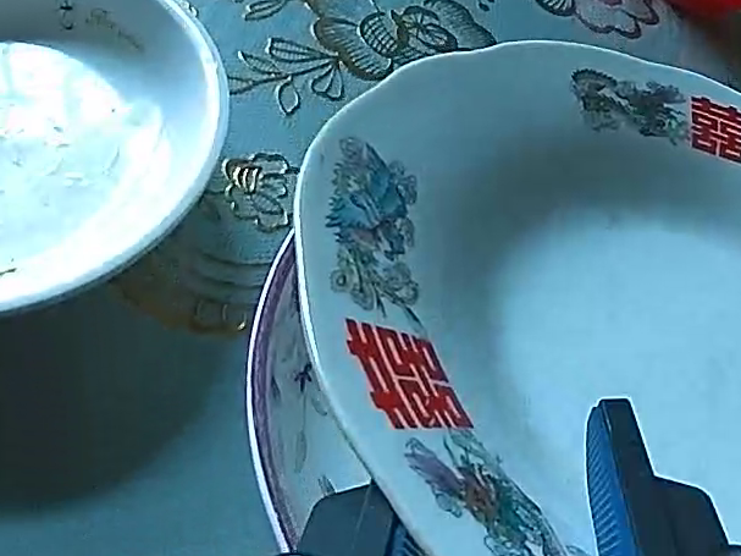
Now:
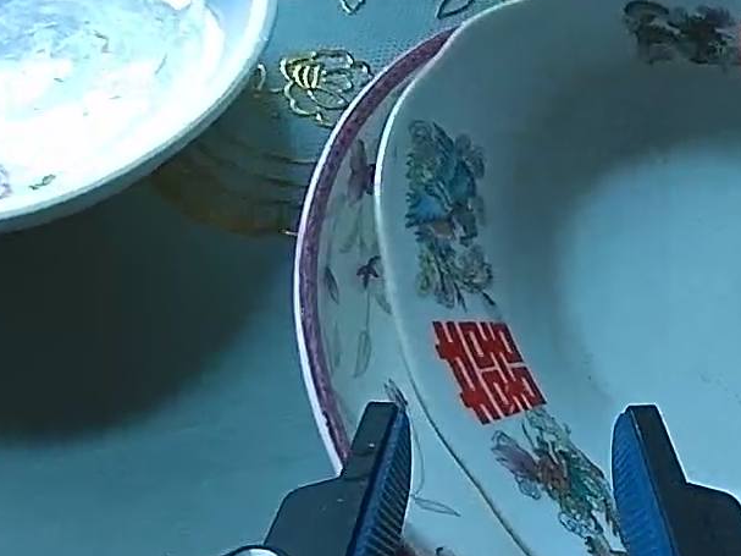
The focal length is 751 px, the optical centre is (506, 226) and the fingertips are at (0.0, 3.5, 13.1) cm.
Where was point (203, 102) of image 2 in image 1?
[157, 212]
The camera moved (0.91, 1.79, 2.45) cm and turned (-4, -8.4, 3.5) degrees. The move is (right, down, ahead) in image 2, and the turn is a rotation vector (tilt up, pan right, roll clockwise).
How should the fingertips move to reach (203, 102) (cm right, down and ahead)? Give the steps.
In image 1: (157, 212)
Lens distortion: large, but it has little effect on this depth
Corrected for the turn = (157, 212) rotated by (4, 8.4, -3.5) degrees = (281, 179)
Shift in x = 281 - 203 = 78 px
Pixels from centre = 281 - 506 = -225 px
Depth = (focal length * move right - pixels from centre * move ahead) / shift = (751 * 0.91 - (-225) * 2.45) / 78 = (683.41 - (-551.25)) / 78 = 1234.66 / 78 = 15.8 cm
Right of the camera: about -6.9 cm
Down from the camera: about -2.8 cm
From the fingertips = (right, down, depth) - fingertips = (-6.9, -2.8, 15.8) - (0.0, 3.5, 13.1) = (-6.9, -6.3, 2.7) cm
Is that point where the fingertips would close? no
